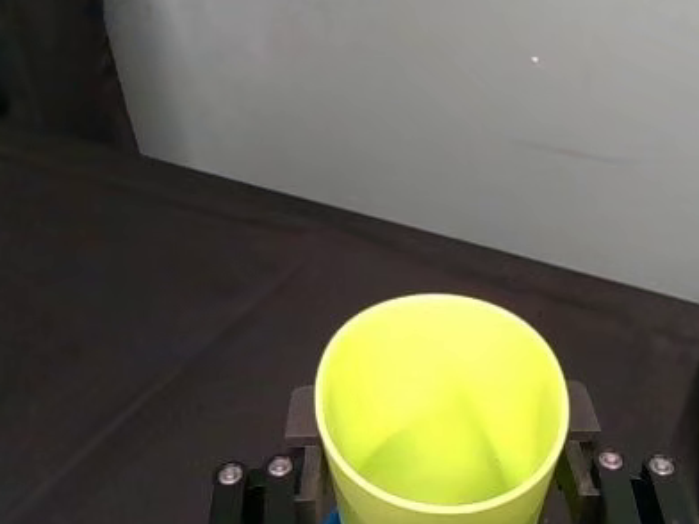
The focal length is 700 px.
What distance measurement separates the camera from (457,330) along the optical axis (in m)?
0.18

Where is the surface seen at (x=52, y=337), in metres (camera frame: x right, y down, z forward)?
(-0.170, 0.043, 0.416)

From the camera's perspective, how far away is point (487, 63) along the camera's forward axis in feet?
2.23

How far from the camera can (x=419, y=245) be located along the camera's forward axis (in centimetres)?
46.8

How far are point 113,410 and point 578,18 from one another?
49.7 centimetres

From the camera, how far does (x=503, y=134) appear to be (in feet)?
2.32

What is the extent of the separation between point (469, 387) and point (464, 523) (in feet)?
0.15

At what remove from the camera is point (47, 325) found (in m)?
0.43

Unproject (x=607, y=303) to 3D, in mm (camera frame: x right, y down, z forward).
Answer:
(151, 25, 403)

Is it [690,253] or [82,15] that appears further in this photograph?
[82,15]

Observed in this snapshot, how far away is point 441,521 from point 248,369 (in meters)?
0.25

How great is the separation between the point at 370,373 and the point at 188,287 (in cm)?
28.7

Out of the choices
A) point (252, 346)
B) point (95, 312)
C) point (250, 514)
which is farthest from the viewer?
point (95, 312)

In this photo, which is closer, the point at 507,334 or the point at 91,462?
the point at 507,334

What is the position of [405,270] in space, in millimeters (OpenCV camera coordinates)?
(36, 5, 447)

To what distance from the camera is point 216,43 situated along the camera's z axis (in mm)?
880

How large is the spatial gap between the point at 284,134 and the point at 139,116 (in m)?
0.28

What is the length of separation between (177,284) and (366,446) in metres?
0.29

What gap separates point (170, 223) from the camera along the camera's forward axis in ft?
1.70

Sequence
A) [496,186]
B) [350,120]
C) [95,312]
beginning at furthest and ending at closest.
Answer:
[350,120] → [496,186] → [95,312]

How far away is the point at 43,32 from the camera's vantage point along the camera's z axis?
2.757 feet

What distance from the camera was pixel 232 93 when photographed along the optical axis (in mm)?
908

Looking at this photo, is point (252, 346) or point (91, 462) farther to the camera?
point (252, 346)
